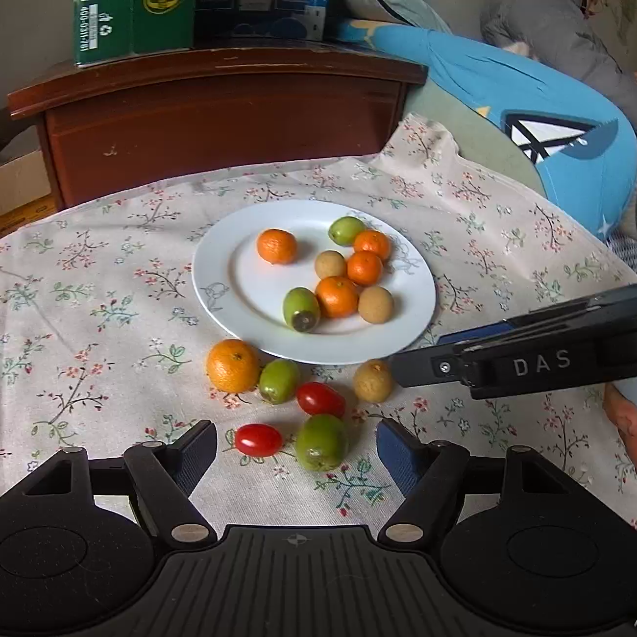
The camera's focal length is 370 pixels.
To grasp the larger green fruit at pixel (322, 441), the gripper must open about 1 in.
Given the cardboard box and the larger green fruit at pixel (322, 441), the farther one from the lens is the cardboard box.
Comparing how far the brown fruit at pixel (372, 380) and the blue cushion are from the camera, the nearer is the brown fruit.
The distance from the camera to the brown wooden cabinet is 14 in.
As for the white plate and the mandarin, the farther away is the white plate.
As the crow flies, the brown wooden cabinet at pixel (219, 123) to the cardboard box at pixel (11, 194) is 12 in.
